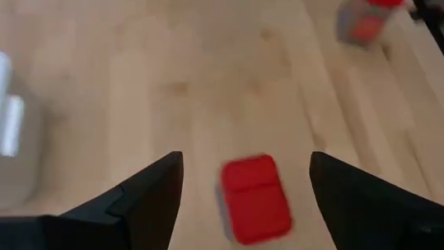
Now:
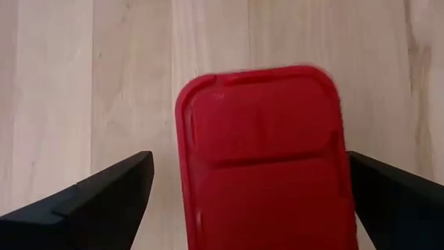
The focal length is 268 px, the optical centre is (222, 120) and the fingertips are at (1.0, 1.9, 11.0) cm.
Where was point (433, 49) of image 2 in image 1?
[324, 136]
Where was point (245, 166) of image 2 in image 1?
[247, 190]
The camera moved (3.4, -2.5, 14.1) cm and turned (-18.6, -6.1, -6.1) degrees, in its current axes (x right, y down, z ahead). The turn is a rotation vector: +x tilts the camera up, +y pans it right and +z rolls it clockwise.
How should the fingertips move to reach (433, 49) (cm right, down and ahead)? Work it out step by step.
Same point in image 1: (324, 136)
Lens distortion: small
Without the rotation = (324, 136) rotated by (18.6, 6.1, 6.1) degrees = (364, 59)
Parallax in x = 364 − 433 = -69 px
Pixels from centre = 364 − 222 = 142 px
Depth = (focal length × move right − pixels from centre × move ahead) / parallax = (268 × 3.4 − 142 × 14.1) / (-69) = (911.2 − 2002.2) / (-69) = -1091 / (-69) = 15.8 cm
Right of the camera ≈ 12.7 cm
Down from the camera ≈ -4.2 cm
Offset = (right, down, depth) − fingertips = (12.7, -4.2, 15.8) − (1.0, 1.9, 11.0) = (11.7, -6.1, 4.8) cm
If I closed now, would that point be between the fingertips? no
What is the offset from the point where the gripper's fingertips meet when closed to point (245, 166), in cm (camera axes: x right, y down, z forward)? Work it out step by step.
Same point in image 1: (247, 190)
Lens distortion: small
Without the rotation = (247, 190) rotated by (18.6, 6.1, 6.1) degrees = (272, 106)
Parallax in y = 106 − 166 = -60 px
Pixels from centre = 106 − 120 = -14 px
Depth = (focal length × move down − pixels from centre × move ahead) / parallax = (268 × (-2.5) − (-14) × 14.1) / (-60) = (-670 − (-197.4)) / (-60) = -472.6 / (-60) = 7.9 cm
Right of the camera = (x − centre x) × depth / focal length = (245 − 222) × 7.9 / 268 = 0.7 cm
Down from the camera = (y − centre y) × depth / focal length = (166 − 120) × 7.9 / 268 = 1.4 cm
Offset = (right, down, depth) − fingertips = (0.7, 1.4, 7.9) − (1.0, 1.9, 11.0) = (-0.3, -0.5, -3.1) cm
If I closed now, would that point be between the fingertips? maybe
